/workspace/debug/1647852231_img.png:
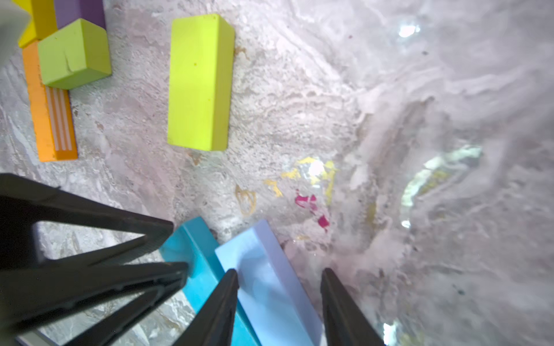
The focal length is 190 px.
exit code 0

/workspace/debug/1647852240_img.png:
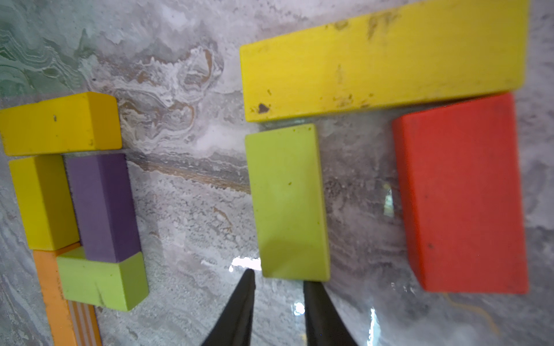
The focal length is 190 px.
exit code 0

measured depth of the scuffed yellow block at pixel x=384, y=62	6.5 cm
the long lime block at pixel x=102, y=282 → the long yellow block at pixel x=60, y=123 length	9.2 cm
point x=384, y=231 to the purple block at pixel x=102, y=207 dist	15.0 cm
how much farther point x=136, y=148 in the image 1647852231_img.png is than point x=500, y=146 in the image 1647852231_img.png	7.1 cm
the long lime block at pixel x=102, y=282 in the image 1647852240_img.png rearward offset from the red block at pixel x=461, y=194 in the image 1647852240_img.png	5.8 cm
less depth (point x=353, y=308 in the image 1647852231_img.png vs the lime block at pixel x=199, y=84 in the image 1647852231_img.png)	point x=353, y=308 in the image 1647852231_img.png
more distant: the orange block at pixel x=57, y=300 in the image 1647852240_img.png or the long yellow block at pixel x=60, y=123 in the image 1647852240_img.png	the orange block
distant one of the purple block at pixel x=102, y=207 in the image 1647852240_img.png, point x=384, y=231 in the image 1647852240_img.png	the purple block at pixel x=102, y=207 in the image 1647852240_img.png
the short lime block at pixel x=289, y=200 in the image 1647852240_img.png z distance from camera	7.9 cm
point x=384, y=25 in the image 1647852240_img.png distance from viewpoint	6.3 cm
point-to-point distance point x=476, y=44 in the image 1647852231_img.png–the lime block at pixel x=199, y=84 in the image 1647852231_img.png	11.4 cm
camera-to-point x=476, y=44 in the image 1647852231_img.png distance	7.0 cm
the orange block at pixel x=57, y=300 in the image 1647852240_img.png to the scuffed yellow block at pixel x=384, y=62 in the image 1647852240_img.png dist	23.8 cm
